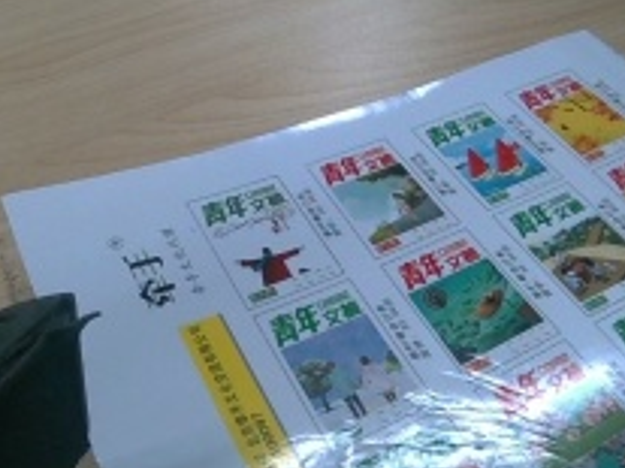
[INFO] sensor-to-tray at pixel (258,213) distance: No tray in this image
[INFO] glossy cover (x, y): (475,327)
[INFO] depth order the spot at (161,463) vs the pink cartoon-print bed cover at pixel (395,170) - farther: Pink cartoon-print bed cover not visible
